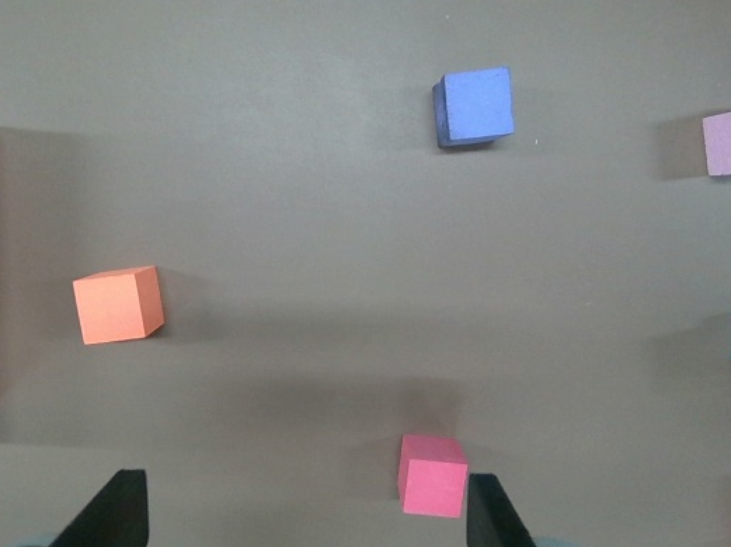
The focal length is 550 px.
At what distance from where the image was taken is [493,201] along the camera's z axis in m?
0.563

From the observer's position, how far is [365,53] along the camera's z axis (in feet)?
1.761

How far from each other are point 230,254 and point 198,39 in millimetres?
213

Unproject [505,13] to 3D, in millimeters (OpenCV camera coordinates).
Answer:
(137, -255, 539)

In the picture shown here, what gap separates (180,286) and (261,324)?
0.306 ft

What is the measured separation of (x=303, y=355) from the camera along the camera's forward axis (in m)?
0.575

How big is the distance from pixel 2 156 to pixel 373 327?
1.367 feet

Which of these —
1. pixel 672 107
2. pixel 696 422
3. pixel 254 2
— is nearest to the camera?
pixel 254 2

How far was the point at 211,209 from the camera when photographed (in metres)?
0.550

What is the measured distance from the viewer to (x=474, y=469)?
1.977ft

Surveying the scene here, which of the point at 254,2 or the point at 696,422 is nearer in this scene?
the point at 254,2

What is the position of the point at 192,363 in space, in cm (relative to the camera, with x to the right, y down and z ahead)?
(-18.4, 9.6, 57.0)

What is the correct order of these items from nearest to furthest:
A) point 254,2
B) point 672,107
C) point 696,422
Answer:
1. point 254,2
2. point 672,107
3. point 696,422

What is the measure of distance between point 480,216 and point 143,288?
1.130 ft

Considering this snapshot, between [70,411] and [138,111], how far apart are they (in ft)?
1.072

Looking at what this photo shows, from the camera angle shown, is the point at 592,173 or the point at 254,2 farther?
the point at 592,173

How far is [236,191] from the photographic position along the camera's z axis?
0.548 m

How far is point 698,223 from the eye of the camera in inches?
22.74

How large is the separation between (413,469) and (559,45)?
0.443m

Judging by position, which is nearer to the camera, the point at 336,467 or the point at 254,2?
the point at 254,2

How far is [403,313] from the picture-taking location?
1.884 feet

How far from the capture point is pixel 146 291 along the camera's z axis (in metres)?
0.523

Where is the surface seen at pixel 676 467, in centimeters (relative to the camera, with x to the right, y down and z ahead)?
(34.8, 21.7, 61.5)
